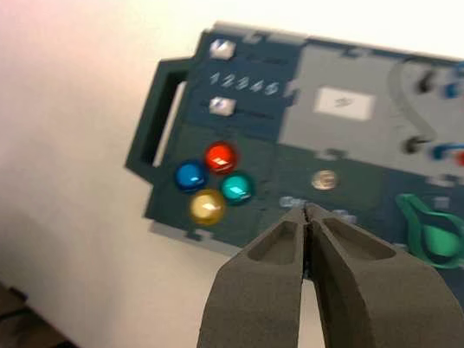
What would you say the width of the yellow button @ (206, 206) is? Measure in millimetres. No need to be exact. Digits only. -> 32
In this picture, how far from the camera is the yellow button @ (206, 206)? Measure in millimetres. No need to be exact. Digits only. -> 335
